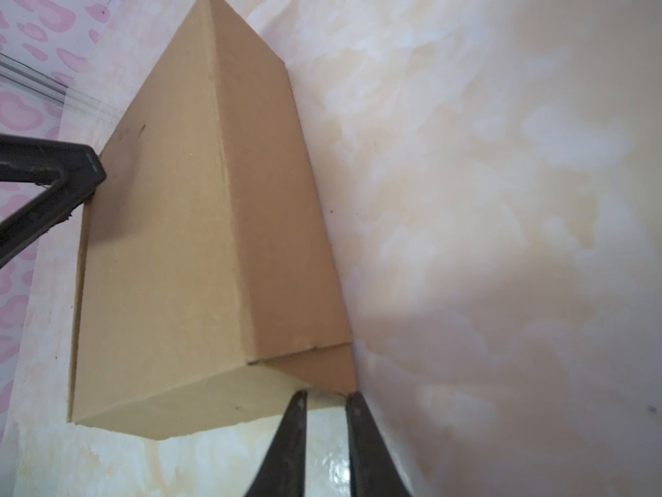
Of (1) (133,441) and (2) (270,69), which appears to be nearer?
(2) (270,69)

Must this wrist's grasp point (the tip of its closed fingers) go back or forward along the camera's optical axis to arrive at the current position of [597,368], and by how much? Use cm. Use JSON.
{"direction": "back", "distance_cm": 2.1}

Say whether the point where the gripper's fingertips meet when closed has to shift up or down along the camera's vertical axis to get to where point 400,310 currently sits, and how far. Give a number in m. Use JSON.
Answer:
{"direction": "up", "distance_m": 0.029}

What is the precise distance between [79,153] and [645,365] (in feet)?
0.666

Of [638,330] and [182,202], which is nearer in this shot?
[638,330]

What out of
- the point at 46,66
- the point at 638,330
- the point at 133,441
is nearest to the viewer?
the point at 638,330

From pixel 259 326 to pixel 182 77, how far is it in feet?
0.367

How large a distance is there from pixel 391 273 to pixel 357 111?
2.86 inches

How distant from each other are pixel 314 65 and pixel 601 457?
0.591 feet

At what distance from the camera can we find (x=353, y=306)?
4.56 inches

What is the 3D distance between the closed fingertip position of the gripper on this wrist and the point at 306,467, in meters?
0.043

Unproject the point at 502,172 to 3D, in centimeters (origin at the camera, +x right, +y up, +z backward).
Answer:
(5.6, 2.3, -9.2)

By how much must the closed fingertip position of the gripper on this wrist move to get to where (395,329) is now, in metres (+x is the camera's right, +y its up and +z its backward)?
(0.027, 0.022, -0.010)

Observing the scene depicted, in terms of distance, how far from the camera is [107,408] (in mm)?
117

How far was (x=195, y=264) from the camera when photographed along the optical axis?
0.094m

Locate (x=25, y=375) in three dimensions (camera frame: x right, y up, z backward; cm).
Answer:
(-46.9, -18.1, -41.4)

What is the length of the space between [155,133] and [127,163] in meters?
0.033

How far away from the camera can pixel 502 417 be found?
83mm

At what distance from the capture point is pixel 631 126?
0.077 meters

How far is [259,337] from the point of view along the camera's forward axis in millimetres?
76

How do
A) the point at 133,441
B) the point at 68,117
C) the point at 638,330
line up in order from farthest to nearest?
the point at 68,117 > the point at 133,441 > the point at 638,330

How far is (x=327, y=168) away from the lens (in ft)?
0.442

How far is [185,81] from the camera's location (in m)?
0.120

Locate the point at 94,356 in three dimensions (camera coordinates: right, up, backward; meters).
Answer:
(-0.116, -0.050, -0.134)

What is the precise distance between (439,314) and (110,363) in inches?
5.53

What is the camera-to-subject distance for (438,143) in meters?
0.106

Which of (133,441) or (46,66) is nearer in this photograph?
(133,441)
